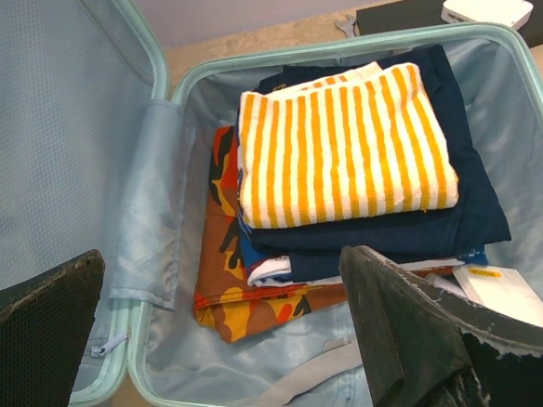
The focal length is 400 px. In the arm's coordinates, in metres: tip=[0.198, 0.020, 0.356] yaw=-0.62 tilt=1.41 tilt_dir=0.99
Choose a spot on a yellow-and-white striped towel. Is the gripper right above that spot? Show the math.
Yellow-and-white striped towel: pixel (343, 142)
Going straight down, the gripper lands at: (317, 369)
Gap right in the image ≈ 0.056 m
Gap up in the image ≈ 0.194 m
Image right, in the arm's axes = (cos(yaw), sin(yaw)) = (cos(-0.62), sin(-0.62)) = (0.814, -0.581)
Image up, in the arm's axes = (-sin(yaw), cos(yaw)) = (0.581, 0.814)
Move = gap right * image right + gap up * image up = 0.056 * (0.814, -0.581) + 0.194 * (0.581, 0.814) = (0.158, 0.125) m
Goal = tip + move = (0.198, 0.020) + (0.158, 0.125) = (0.356, 0.145) m
Distance to move = sqrt(0.158^2 + 0.125^2) = 0.201 m
Lined up (within 0.02 m)? 0.201 >= 0.02, so no
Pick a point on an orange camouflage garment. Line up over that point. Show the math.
Orange camouflage garment: pixel (222, 241)
Going straight down, the gripper lands at: (317, 369)
Gap right in the image ≈ -0.102 m
Gap up in the image ≈ 0.150 m
Image right, in the arm's axes = (cos(yaw), sin(yaw)) = (cos(-0.62), sin(-0.62)) = (0.814, -0.581)
Image up, in the arm's axes = (-sin(yaw), cos(yaw)) = (0.581, 0.814)
Move = gap right * image right + gap up * image up = -0.102 * (0.814, -0.581) + 0.150 * (0.581, 0.814) = (0.004, 0.181) m
Goal = tip + move = (0.198, 0.020) + (0.004, 0.181) = (0.202, 0.201) m
Distance to move = sqrt(0.004^2 + 0.181^2) = 0.181 m
Already lined up (within 0.02 m)? 0.181 >= 0.02, so no
